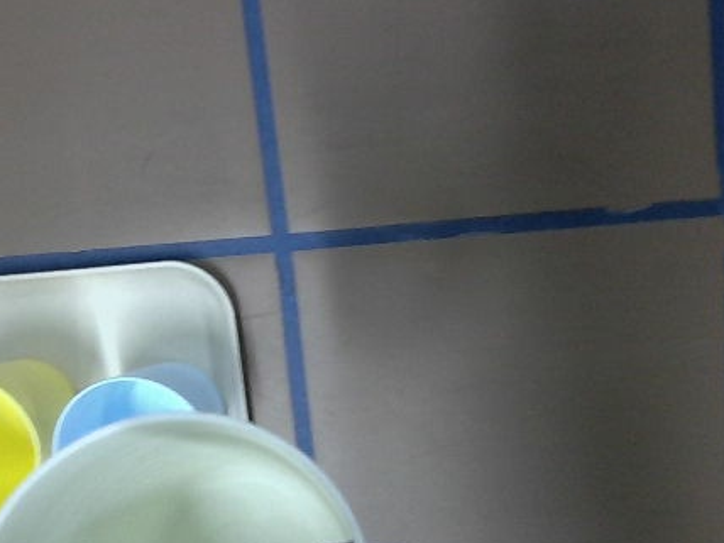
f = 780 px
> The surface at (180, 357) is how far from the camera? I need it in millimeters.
438 mm
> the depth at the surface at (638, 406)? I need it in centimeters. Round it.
44 cm
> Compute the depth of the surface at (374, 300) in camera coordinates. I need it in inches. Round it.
17 in
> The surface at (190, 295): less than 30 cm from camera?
no
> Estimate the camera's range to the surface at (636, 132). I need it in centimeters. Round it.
43 cm
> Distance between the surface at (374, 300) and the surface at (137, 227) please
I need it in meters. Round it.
0.14 m
